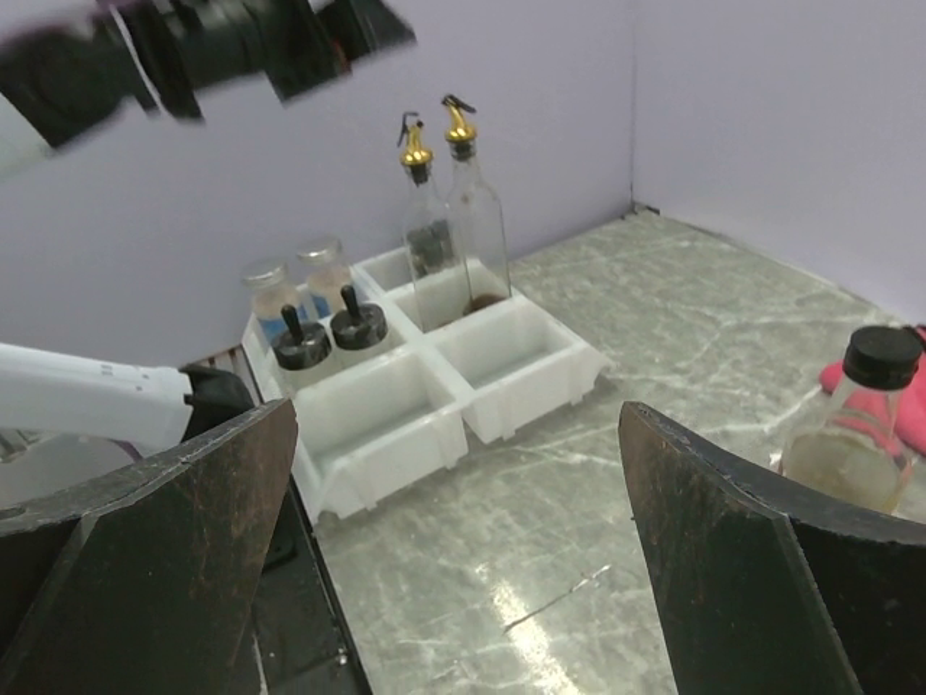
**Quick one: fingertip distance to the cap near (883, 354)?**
24.9 cm

